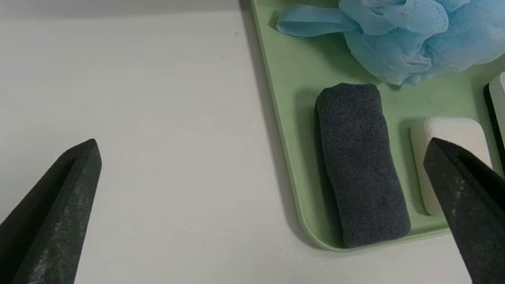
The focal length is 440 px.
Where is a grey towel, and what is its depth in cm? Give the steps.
Position in the image: (352, 123)
Edge pixels: (341, 83), (379, 241)
Size in pixels = sqrt((379 - 341)**2 + (241 - 83)**2) = 163 px
True size ~ 12.6 cm
Distance from the camera = focal length * true size / size in pixels = 440 * 12.6 / 163 = 34.0 cm
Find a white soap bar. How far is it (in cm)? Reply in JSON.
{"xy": [456, 129], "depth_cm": 37.4}
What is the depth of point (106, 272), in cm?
30.8
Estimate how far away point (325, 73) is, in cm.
39.0
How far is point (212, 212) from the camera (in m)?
0.336
